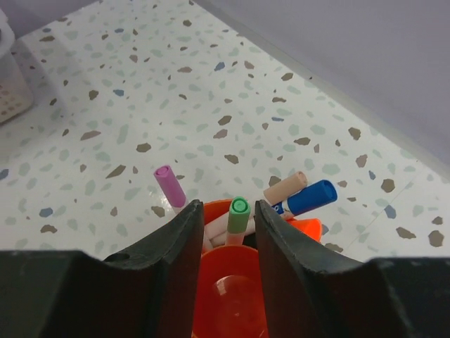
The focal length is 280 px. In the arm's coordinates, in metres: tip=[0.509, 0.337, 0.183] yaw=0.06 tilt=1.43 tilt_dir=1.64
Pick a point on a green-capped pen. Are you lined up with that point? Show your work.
Green-capped pen: at (240, 208)
Where the gripper would land, going straight down: (228, 213)
Error right in the image ≈ 0.006 m
Error up in the image ≈ 0.002 m
Image right, in the arm's axes = (cos(yaw), sin(yaw)) = (cos(0.06), sin(0.06)) = (0.998, 0.060)
Image up, in the arm's axes = (-sin(yaw), cos(yaw)) = (-0.060, 0.998)
Move = error right × image right + error up × image up = 0.006 × (0.998, 0.060) + 0.002 × (-0.060, 0.998) = (0.006, 0.002) m
New position = tip + move = (0.509, 0.337) + (0.006, 0.002) = (0.515, 0.339) m
Length of the move = √(0.006² + 0.002²) = 0.006 m
Lined up (within 0.02 m)? 0.006 < 0.02, so yes
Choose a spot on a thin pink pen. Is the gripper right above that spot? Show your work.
Thin pink pen: at (166, 179)
Where the gripper would land, going straight down: (228, 213)
Error right in the image ≈ -0.041 m
Error up in the image ≈ 0.029 m
Image right, in the arm's axes = (cos(yaw), sin(yaw)) = (cos(0.06), sin(0.06)) = (0.998, 0.060)
Image up, in the arm's axes = (-sin(yaw), cos(yaw)) = (-0.060, 0.998)
Move = error right × image right + error up × image up = -0.041 × (0.998, 0.060) + 0.029 × (-0.060, 0.998) = (-0.043, 0.026) m
New position = tip + move = (0.509, 0.337) + (-0.043, 0.026) = (0.466, 0.363) m
Length of the move = √((-0.043)² + 0.026²) = 0.050 m
Lined up (within 0.02 m)? 0.050 ≥ 0.02, so no
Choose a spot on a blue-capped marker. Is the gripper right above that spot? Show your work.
Blue-capped marker: at (320, 193)
Where the gripper would land, going straight down: (228, 213)
Error right in the image ≈ 0.059 m
Error up in the image ≈ 0.018 m
Image right, in the arm's axes = (cos(yaw), sin(yaw)) = (cos(0.06), sin(0.06)) = (0.998, 0.060)
Image up, in the arm's axes = (-sin(yaw), cos(yaw)) = (-0.060, 0.998)
Move = error right × image right + error up × image up = 0.059 × (0.998, 0.060) + 0.018 × (-0.060, 0.998) = (0.058, 0.022) m
New position = tip + move = (0.509, 0.337) + (0.058, 0.022) = (0.567, 0.359) m
Length of the move = √(0.058² + 0.022²) = 0.062 m
Lined up (within 0.02 m)? 0.062 ≥ 0.02, so no
